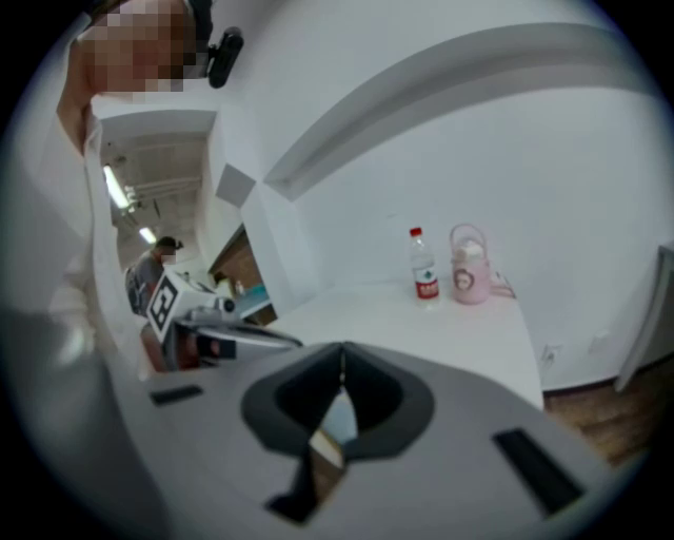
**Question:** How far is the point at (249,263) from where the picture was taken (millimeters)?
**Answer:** It's about 1736 millimeters away.

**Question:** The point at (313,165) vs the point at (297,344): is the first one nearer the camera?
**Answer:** No.

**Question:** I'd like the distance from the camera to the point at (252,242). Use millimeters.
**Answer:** 1043 millimeters or so.

